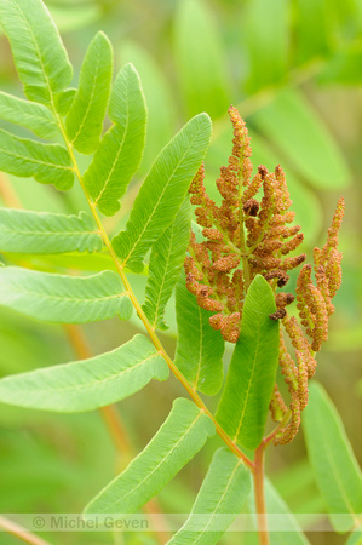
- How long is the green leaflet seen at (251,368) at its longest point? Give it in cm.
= 5
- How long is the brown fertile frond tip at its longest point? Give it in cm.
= 9
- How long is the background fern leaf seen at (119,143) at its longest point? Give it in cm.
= 4
